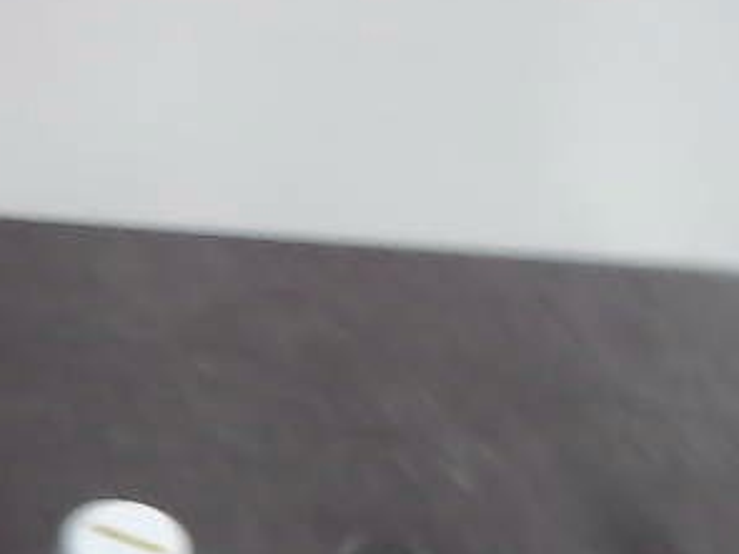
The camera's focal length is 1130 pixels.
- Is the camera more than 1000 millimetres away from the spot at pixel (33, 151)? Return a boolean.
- false
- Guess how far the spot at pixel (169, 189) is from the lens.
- approx. 849 millimetres
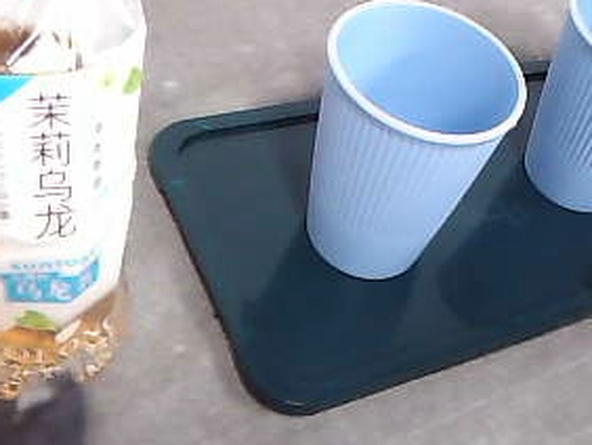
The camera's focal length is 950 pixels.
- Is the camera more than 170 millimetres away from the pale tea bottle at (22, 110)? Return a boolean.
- true
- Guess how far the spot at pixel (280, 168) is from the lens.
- approx. 479 millimetres
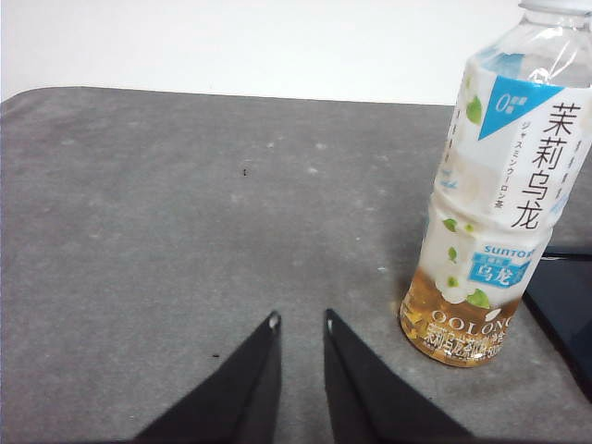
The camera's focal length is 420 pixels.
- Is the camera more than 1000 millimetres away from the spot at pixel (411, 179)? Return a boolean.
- false
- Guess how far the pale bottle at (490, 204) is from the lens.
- approx. 197 millimetres
